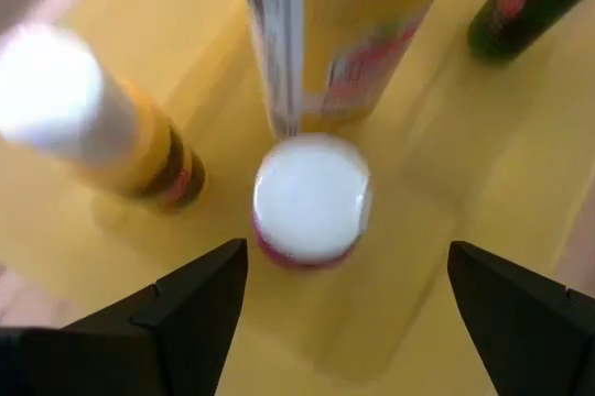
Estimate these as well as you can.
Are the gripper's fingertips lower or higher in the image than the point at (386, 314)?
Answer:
higher
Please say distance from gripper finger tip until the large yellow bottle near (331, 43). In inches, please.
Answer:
2.5 in
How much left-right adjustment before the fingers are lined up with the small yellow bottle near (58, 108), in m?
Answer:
0.067 m left
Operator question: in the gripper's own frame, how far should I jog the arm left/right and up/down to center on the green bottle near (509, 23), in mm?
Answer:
81 mm right; 77 mm up
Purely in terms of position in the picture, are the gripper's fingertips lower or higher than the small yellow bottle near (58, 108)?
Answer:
lower
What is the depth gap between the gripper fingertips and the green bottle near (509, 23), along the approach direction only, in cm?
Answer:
9.1 cm
